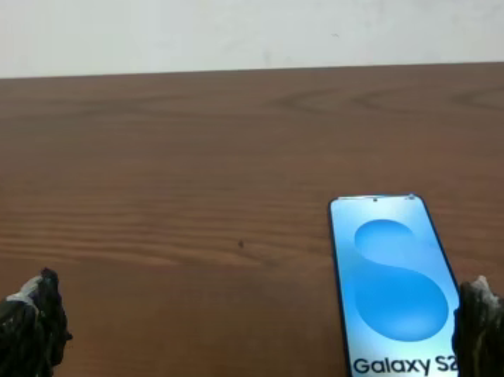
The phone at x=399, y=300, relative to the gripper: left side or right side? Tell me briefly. In the photo, the phone at x=399, y=300 is found to the right of the gripper.
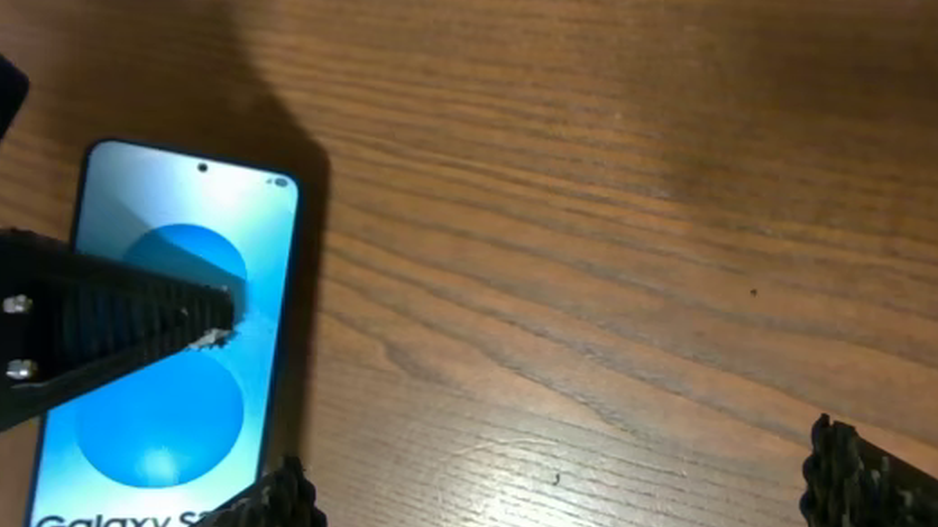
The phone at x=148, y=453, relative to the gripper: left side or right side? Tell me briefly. In the photo, the phone at x=148, y=453 is found to the left of the gripper.
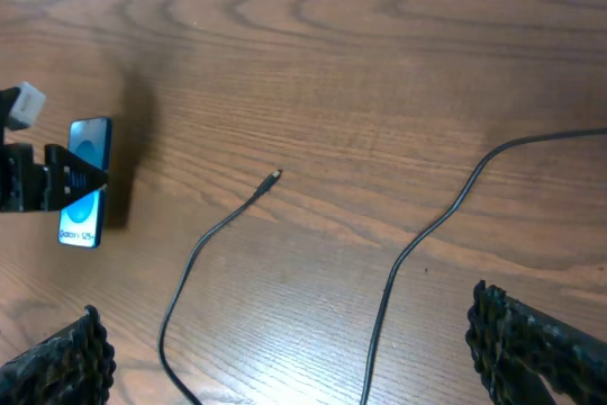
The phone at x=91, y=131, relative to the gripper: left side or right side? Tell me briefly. In the photo, the phone at x=91, y=131 is found to the left of the gripper.
